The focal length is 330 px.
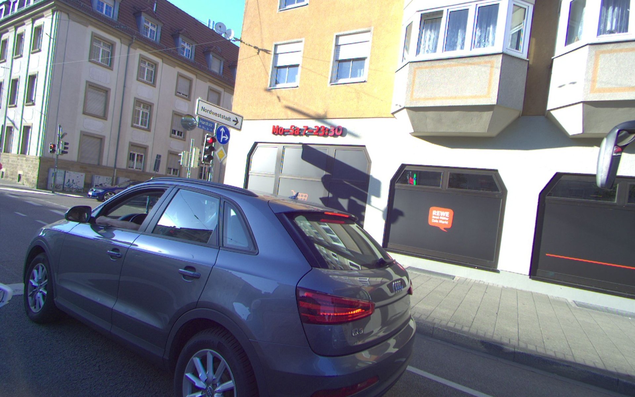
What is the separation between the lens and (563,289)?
24.4 ft

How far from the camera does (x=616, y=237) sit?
7058 mm

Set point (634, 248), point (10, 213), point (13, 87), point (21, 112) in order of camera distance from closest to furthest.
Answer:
point (634, 248), point (10, 213), point (21, 112), point (13, 87)

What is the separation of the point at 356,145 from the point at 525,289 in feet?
18.9

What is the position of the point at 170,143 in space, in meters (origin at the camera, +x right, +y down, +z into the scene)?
(-12.92, -5.33, 28.37)

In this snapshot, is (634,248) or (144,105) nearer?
(634,248)

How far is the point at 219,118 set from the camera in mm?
10414

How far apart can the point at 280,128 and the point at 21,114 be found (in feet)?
75.4

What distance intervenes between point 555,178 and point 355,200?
5060 mm

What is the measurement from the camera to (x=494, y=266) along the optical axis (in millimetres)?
8156

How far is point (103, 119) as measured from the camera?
934 inches

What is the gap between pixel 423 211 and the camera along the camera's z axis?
356 inches

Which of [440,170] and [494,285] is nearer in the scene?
[494,285]

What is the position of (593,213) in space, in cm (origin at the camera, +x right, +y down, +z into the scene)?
(613, 13, 729)

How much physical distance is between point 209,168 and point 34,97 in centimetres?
1386

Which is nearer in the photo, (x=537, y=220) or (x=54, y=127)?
(x=537, y=220)

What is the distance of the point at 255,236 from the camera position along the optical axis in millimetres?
3285

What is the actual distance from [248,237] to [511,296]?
6218 mm

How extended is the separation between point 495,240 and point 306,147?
6248mm

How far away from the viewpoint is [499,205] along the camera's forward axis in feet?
26.8

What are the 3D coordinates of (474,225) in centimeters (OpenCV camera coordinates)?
(401, 44, 844)

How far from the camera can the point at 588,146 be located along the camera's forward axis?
24.0 ft

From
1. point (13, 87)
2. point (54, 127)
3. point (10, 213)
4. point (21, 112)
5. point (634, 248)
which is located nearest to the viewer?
point (634, 248)
